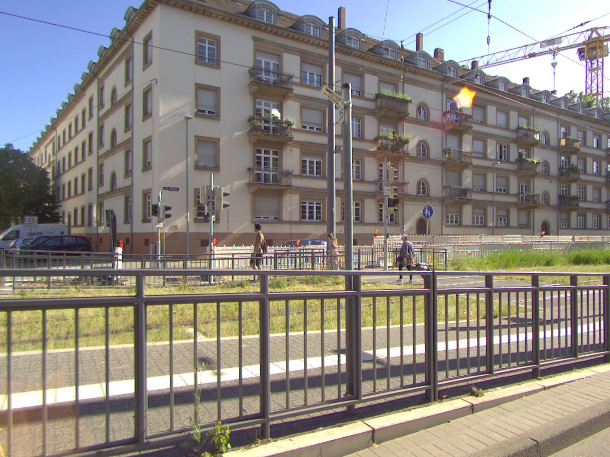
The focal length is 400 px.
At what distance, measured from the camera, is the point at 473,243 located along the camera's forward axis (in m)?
21.4

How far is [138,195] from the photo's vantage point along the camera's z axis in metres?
26.1

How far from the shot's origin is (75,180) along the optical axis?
137ft

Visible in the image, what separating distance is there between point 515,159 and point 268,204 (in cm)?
2840

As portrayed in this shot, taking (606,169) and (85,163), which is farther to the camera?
(606,169)

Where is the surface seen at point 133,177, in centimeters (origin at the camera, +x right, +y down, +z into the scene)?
(-1155, -330, 2695)

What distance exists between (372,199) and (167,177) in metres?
15.9

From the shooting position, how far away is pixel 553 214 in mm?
46054

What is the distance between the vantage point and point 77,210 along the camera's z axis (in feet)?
135

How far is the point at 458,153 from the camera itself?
1485 inches

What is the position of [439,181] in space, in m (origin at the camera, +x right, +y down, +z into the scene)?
(11.98, -3.99, 36.35)

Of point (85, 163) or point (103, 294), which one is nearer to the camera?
point (103, 294)

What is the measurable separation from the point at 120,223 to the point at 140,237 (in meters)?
4.30

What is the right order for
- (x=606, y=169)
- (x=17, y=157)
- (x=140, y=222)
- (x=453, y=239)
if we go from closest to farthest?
(x=453, y=239)
(x=140, y=222)
(x=17, y=157)
(x=606, y=169)

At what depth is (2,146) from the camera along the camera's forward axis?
154ft

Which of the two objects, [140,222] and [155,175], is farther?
[140,222]

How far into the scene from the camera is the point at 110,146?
3084cm

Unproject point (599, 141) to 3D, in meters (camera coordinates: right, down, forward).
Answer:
(36.84, -10.45, 51.62)

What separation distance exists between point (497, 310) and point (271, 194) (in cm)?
2110

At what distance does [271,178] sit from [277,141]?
8.21 ft

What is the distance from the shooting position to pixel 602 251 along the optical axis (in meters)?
23.7

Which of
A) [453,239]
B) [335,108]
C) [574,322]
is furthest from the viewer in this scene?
[453,239]

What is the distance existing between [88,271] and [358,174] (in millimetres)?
23335
